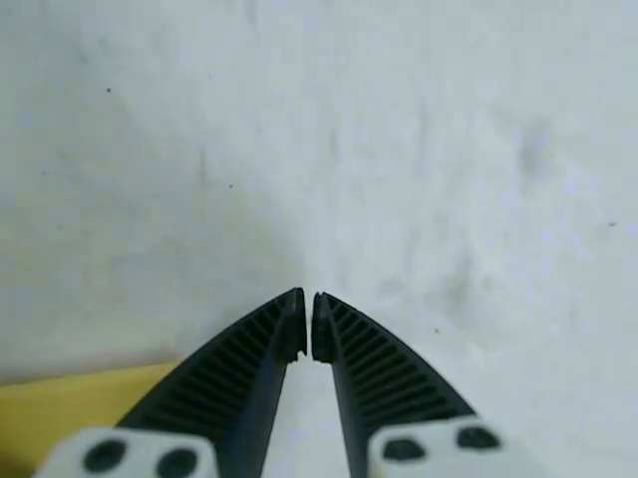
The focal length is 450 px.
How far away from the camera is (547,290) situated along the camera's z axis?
5.54 inches

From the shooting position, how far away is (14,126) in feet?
0.399

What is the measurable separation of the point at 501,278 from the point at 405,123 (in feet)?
0.183

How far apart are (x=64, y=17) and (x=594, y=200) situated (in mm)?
160

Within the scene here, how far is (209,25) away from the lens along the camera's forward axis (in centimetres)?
12.2

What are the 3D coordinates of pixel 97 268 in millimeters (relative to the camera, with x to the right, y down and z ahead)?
(-66, 8, 129)

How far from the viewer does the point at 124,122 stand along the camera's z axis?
0.124 metres

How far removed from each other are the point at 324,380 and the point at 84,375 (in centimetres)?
7.0

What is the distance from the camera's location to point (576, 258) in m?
0.140

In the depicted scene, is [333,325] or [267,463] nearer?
[333,325]

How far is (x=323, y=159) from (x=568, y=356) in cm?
10.0

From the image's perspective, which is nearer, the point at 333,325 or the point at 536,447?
the point at 333,325

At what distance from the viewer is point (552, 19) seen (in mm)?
130

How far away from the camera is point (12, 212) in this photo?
0.409 ft

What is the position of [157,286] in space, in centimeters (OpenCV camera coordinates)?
(-5.0, 1.4, 13.1)

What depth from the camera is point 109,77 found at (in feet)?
0.400

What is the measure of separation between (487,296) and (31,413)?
0.138 m

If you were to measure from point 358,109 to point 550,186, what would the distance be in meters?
0.063

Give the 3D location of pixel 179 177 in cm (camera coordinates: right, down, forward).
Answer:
(-4.2, -1.7, 12.7)

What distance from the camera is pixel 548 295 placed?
141mm
